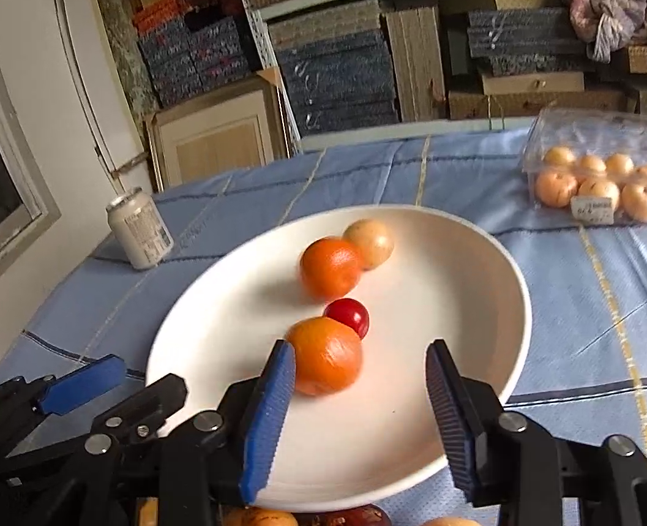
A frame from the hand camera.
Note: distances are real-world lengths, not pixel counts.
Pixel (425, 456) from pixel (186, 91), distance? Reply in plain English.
In the real scene, pixel (425, 456) and pixel (186, 91) are separated by 64.8 inches, point to point.
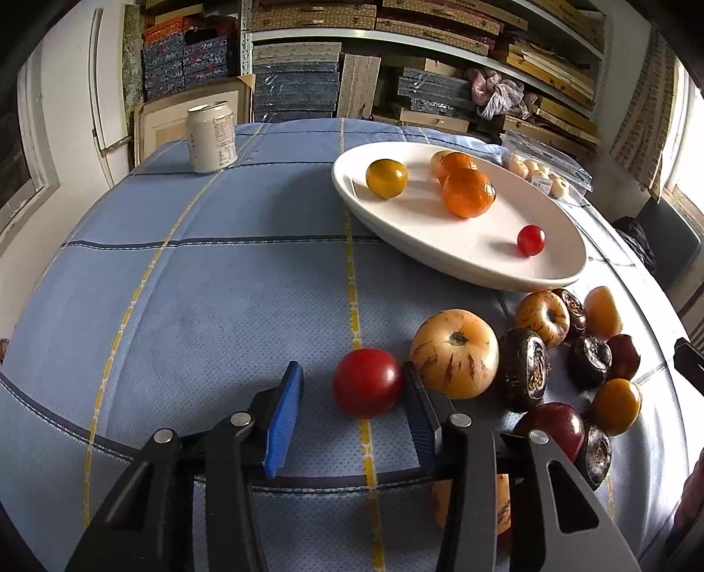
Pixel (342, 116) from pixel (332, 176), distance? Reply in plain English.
In the real scene, pixel (342, 116) and pixel (332, 176) are separated by 45.3 inches, point to point.
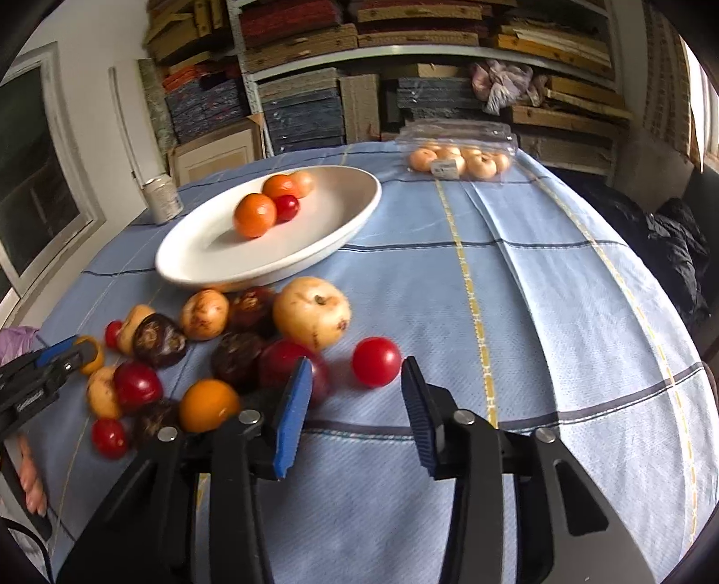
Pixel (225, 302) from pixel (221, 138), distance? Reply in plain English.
In the real scene, pixel (225, 302) and pixel (221, 138) are separated by 53.8 inches, point to point.
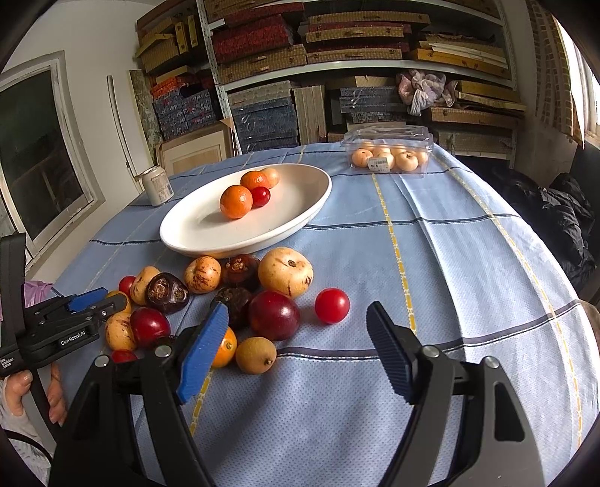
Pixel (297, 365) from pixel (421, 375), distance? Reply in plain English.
In the real scene, pixel (297, 365) and pixel (421, 375) are separated by 4.2 inches, point to point.
